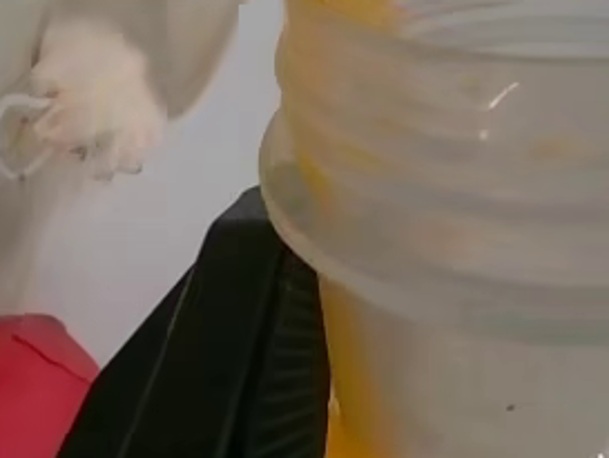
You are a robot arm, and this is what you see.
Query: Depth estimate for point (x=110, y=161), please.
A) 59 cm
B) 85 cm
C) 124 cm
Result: A
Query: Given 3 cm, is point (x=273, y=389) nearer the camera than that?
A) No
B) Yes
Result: A
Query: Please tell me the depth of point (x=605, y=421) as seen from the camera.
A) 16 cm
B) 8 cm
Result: B
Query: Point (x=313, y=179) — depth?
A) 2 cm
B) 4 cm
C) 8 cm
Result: C
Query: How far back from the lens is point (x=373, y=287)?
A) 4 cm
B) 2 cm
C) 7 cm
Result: C
